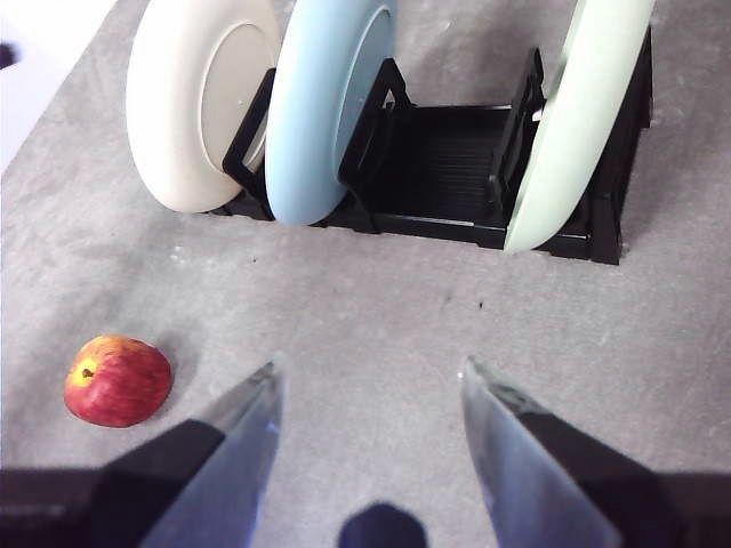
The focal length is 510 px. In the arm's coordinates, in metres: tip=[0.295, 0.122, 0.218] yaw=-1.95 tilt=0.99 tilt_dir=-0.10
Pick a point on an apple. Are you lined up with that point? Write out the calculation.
Apple: at (120, 379)
Where the gripper would land, going straight down: (513, 497)
Gap right in the image ≈ -0.272 m
Gap up in the image ≈ 0.091 m
Image right, in the arm's axes = (cos(yaw), sin(yaw)) = (cos(-1.95), sin(-1.95)) = (-0.370, -0.929)
Image up, in the arm's axes = (-sin(yaw), cos(yaw)) = (0.929, -0.370)
Move = gap right × image right + gap up × image up = -0.272 × (-0.370, -0.929) + 0.091 × (0.929, -0.370) = (0.185, 0.219) m
Goal = tip + move = (0.295, 0.122) + (0.185, 0.219) = (0.480, 0.341) m
Length of the move = √(0.185² + 0.219²) = 0.287 m
Lined up (within 0.02 m)? 0.287 ≥ 0.02, so no
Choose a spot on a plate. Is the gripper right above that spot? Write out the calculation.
Plate: at (201, 57)
Where the gripper would land, going straight down: (513, 497)
Gap right in the image ≈ -0.152 m
Gap up in the image ≈ 0.272 m
Image right, in the arm's axes = (cos(yaw), sin(yaw)) = (cos(-1.95), sin(-1.95)) = (-0.370, -0.929)
Image up, in the arm's axes = (-sin(yaw), cos(yaw)) = (0.929, -0.370)
Move = gap right × image right + gap up × image up = -0.152 × (-0.370, -0.929) + 0.272 × (0.929, -0.370) = (0.309, 0.041) m
Goal = tip + move = (0.295, 0.122) + (0.309, 0.041) = (0.604, 0.163) m
Length of the move = √(0.309² + 0.041²) = 0.312 m
Lined up (within 0.02 m)? 0.312 ≥ 0.02, so no
